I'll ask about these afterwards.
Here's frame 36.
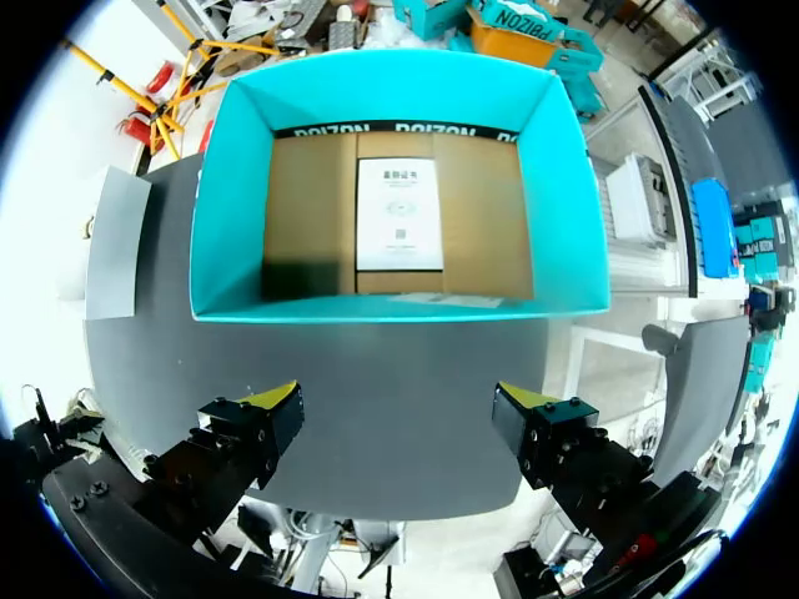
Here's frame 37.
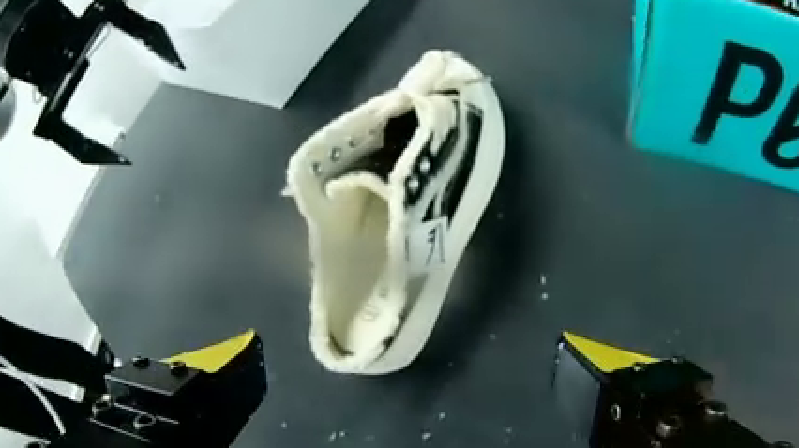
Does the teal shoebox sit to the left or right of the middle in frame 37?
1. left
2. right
2
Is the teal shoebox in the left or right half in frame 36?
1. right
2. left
2
